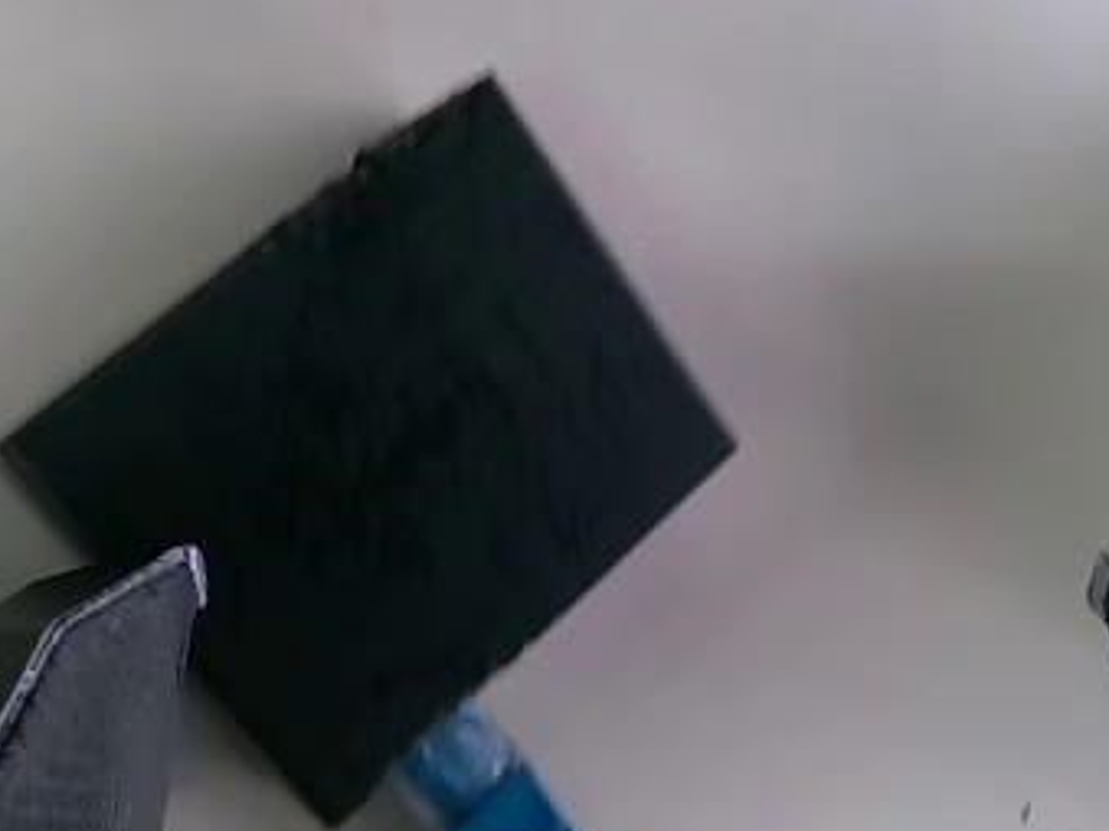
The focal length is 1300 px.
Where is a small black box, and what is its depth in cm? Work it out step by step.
Position in the image: (368, 436)
Endpoints: (210, 600), (612, 264)
Span in pixels = √((612 - 210)² + (600 - 264)²) = 524 px
Physical span ≈ 4.6 cm
Depth = focal length · physical span / span in pixels = 1300 · 4.6 / 524 = 11.4 cm
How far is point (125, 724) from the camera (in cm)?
8.3
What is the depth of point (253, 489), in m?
0.103
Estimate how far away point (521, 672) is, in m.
0.125
